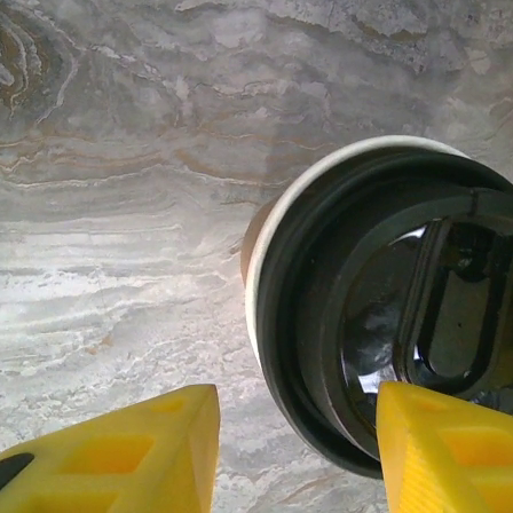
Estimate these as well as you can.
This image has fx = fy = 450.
The off-center distance of the black lid at pixel (x=376, y=308) from the gripper centerline is 2cm right.
Looking down the gripper's axis, the fingertips are behind the black lid at pixel (x=376, y=308) by 2cm.
